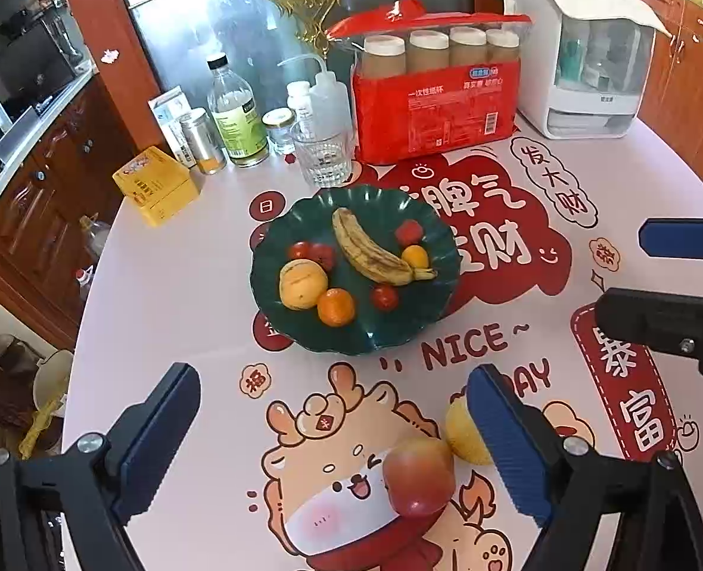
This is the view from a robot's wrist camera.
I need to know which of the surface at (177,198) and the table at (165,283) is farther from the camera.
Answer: the surface at (177,198)
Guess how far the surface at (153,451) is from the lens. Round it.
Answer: 8 centimetres
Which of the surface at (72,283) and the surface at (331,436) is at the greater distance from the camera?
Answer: the surface at (72,283)
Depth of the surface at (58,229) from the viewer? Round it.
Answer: 113 centimetres
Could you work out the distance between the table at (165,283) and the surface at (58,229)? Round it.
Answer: 117 centimetres
